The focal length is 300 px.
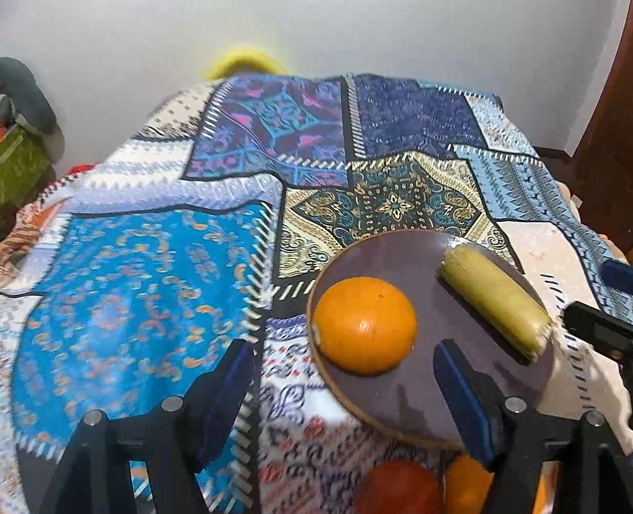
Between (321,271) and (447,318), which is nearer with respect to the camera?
(447,318)

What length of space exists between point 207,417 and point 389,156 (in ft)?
1.137

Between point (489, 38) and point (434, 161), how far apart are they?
1.237 metres

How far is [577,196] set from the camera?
4.345ft

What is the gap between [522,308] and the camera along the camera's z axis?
0.174 m

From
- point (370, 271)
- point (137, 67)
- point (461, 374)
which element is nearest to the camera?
point (461, 374)

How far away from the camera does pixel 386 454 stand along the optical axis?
0.154 meters

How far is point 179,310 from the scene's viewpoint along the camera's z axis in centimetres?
21.2

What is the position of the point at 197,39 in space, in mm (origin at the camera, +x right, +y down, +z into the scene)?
(-461, -796, 834)

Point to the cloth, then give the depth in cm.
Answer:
[149,268], 22.3 cm

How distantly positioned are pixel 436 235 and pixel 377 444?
0.185 metres

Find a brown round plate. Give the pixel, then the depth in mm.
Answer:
[423,390], 175 mm

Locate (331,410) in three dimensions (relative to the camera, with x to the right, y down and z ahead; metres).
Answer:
(0.008, 0.095, 0.170)

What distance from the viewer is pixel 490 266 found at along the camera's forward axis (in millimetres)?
205

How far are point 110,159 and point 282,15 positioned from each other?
36.71 inches

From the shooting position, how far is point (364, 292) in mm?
173

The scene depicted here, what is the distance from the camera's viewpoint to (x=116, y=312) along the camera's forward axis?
18.9cm

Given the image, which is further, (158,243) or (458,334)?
(158,243)

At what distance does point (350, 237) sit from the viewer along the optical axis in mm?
281
